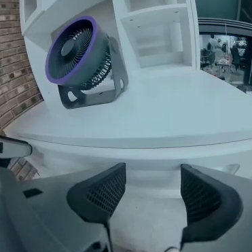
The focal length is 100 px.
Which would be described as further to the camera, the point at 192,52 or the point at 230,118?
the point at 192,52

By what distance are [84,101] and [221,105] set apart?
0.285m

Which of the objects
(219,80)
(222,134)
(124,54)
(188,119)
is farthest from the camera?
(124,54)

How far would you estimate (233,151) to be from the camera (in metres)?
0.064

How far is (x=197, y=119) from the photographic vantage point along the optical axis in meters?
0.094

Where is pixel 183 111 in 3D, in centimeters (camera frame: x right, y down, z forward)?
(7.0, -1.8, 11.3)

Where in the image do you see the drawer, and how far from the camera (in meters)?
(155, 158), 0.107 meters

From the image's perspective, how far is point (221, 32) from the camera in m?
0.422

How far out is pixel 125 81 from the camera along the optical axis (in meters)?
0.232

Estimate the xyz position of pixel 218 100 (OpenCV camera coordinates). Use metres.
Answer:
(0.130, -0.034, 0.105)

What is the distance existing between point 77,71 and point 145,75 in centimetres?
26.6

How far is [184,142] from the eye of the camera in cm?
8.6

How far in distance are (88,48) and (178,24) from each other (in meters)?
0.608

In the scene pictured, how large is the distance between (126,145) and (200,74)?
11.98 inches

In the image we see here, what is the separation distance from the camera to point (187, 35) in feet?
0.853

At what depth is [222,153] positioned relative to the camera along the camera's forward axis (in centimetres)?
6.9

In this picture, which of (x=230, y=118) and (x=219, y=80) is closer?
(x=230, y=118)

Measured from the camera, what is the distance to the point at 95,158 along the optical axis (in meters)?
0.138
